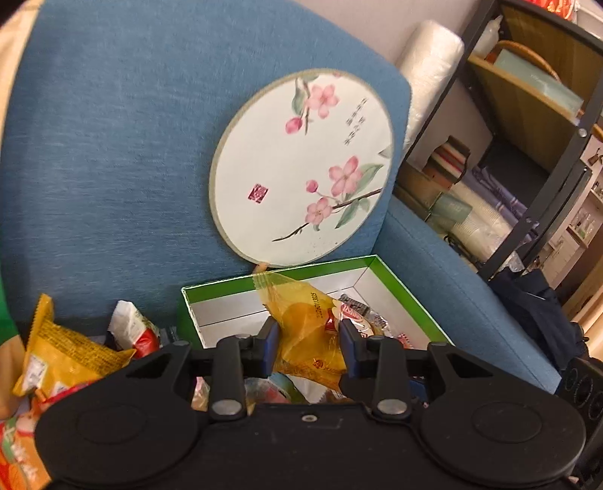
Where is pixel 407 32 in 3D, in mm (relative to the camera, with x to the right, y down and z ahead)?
(157, -365, 323)

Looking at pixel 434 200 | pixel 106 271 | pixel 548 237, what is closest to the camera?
pixel 106 271

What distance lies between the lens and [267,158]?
0.214m

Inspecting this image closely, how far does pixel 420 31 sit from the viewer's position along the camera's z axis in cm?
31.5

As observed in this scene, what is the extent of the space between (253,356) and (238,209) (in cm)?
15.6

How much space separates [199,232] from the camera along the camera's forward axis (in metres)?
0.226

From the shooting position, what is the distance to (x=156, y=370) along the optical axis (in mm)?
77

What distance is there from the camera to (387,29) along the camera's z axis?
30.6cm

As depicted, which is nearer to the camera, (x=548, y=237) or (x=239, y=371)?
(x=239, y=371)

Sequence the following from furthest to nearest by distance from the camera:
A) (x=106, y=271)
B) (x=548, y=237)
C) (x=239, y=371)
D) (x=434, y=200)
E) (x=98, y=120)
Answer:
1. (x=548, y=237)
2. (x=434, y=200)
3. (x=106, y=271)
4. (x=98, y=120)
5. (x=239, y=371)

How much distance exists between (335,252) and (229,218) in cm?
16.6

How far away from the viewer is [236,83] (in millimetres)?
186

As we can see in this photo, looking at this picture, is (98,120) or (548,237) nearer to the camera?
(98,120)

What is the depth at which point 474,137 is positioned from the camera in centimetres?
68.4

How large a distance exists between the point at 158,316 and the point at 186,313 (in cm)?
5.5

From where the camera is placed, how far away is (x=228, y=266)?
265 mm

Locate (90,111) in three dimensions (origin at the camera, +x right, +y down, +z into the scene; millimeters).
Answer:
(-147, -98, 124)

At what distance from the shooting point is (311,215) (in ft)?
0.922

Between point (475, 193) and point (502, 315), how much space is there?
1.460 ft

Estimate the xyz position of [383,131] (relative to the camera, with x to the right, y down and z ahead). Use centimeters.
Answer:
(7.6, -13.2, 26.5)

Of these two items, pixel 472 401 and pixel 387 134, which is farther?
pixel 387 134

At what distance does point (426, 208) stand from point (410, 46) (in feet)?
0.980

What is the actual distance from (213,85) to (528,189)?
0.986 metres
